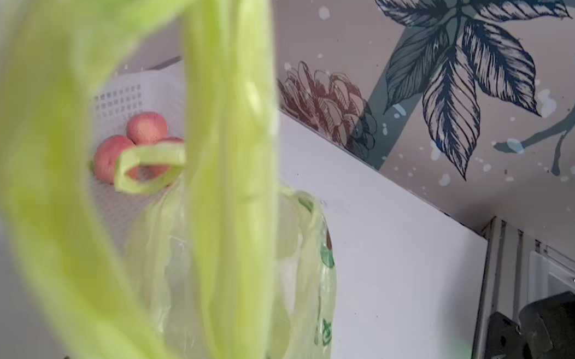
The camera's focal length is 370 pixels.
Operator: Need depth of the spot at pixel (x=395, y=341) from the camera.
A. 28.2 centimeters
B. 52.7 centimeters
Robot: B
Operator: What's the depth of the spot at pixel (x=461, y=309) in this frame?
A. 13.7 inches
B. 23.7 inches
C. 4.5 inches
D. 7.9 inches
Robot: B
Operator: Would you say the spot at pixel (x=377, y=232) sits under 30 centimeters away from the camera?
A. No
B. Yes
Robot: A
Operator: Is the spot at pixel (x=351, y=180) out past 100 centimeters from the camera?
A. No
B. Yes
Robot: A
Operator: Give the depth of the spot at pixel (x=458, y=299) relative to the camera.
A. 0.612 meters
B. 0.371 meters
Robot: A
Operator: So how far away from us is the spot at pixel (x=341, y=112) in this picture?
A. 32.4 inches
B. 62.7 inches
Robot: A
